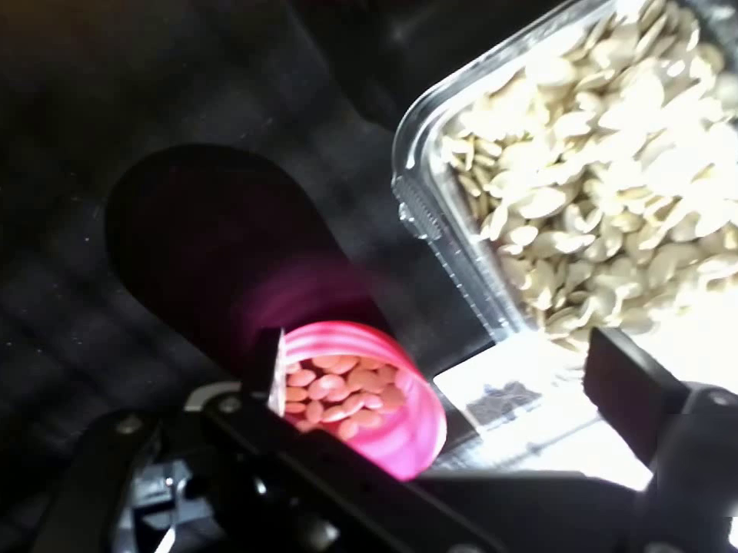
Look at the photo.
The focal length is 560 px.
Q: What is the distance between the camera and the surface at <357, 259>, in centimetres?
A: 31.1
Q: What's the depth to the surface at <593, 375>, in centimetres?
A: 16.1
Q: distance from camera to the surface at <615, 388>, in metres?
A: 0.150
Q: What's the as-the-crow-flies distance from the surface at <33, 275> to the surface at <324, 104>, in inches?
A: 7.3
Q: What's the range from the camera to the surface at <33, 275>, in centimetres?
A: 29.9
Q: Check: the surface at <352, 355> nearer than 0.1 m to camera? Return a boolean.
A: false
